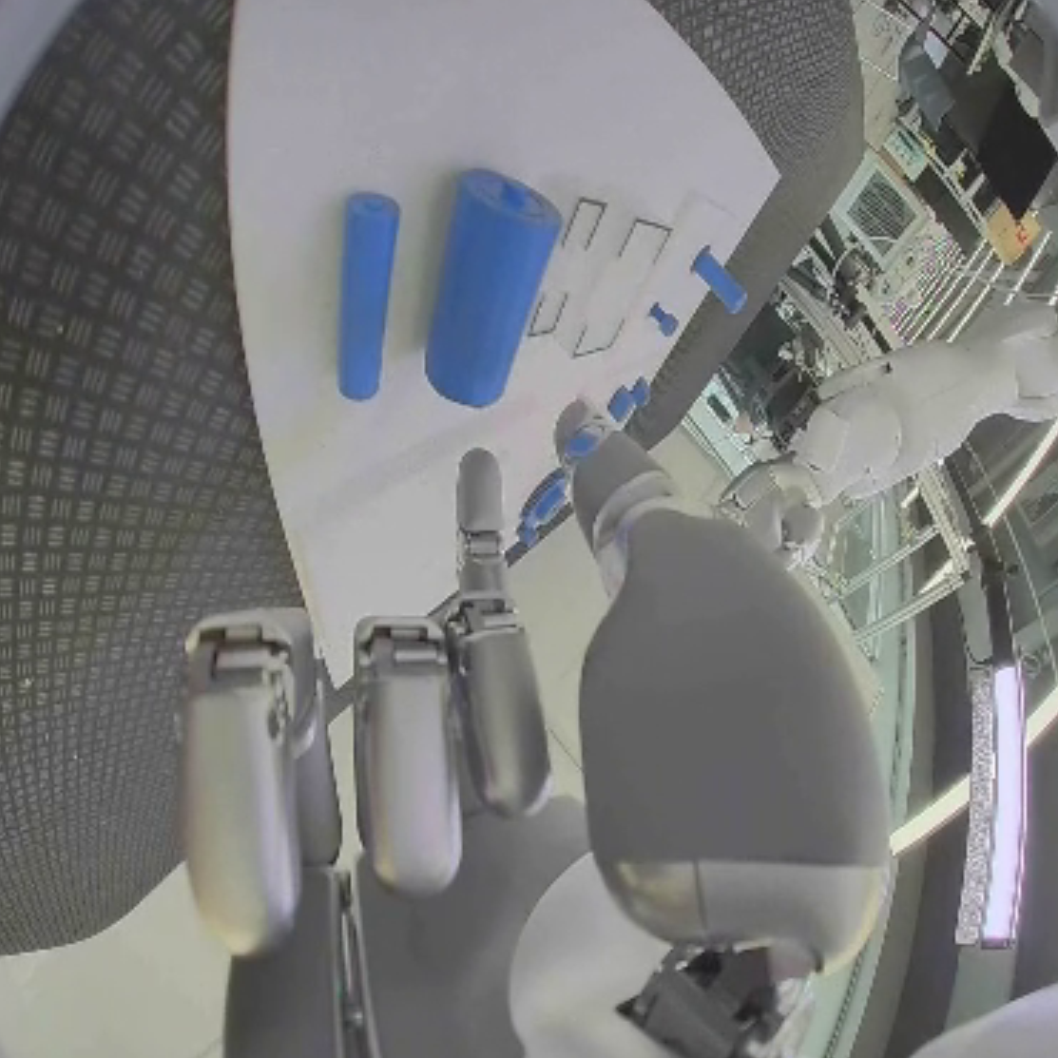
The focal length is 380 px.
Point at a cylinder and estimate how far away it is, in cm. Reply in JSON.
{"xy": [500, 240], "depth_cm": 9.4}
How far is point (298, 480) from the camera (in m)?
0.130
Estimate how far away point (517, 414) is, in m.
0.235
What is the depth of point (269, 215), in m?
0.062
